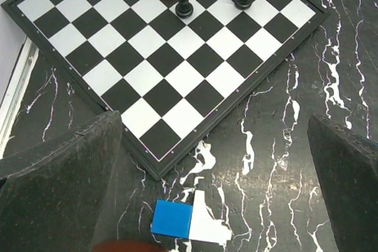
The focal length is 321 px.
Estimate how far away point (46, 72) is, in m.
0.41
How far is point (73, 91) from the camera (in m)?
0.41
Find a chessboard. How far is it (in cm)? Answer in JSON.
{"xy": [167, 22], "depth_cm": 42.3}
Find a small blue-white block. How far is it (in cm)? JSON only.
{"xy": [188, 222], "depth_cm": 32.5}
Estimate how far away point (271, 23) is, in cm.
43.1
